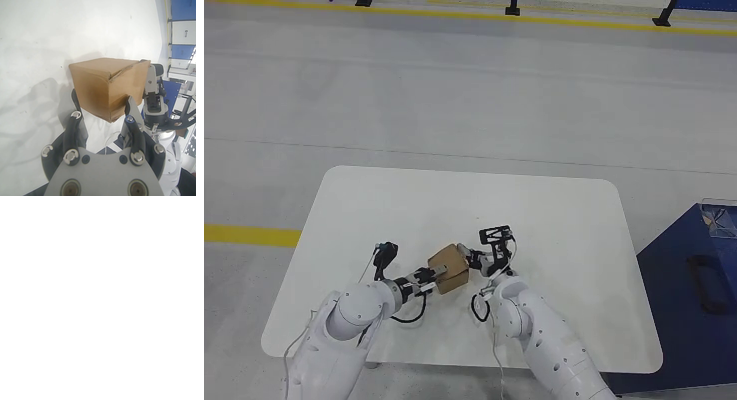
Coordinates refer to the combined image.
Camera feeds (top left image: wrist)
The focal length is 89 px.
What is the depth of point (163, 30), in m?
2.88
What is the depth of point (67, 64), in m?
0.13
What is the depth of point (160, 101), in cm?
17.8
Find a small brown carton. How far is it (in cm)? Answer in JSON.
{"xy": [94, 79], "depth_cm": 10.7}
